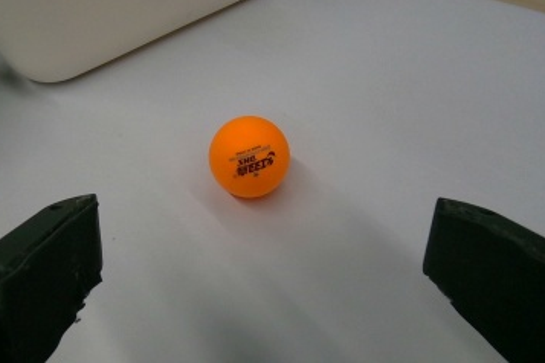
i wonder if the orange ball @ [249, 148] is wider than 2.5 centimeters
Answer yes or no.
Yes.

Tell me the distance between the camera and the orange ball @ [249, 148].
~14.8 centimeters.

